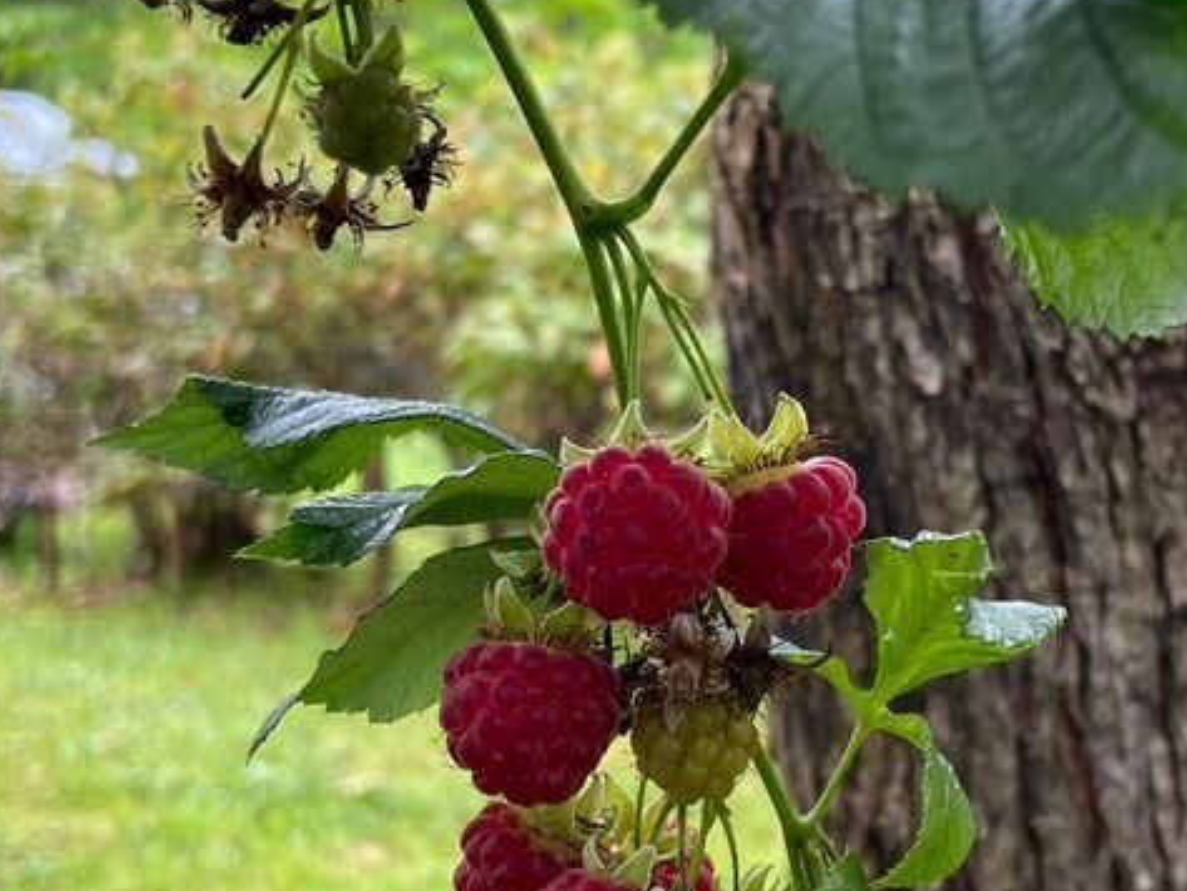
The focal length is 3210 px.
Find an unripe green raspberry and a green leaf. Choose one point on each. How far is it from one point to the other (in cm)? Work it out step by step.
Unripe green raspberry: pixel (365, 109), depth ≈ 31.5 cm
Green leaf: pixel (292, 432), depth ≈ 32.1 cm
Gap in the image plane ≈ 3.3 cm
Depth gap = 32.1 − 31.5 = 0.6 cm
Distance = √(gap in the image plane² + depth gap²) = √(3.3² + 0.6²) = 3.4 cm
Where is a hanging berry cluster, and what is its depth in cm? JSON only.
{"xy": [691, 746], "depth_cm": 29.7}
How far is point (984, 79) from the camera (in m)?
0.24
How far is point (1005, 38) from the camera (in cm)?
23.9
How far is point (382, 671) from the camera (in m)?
0.34
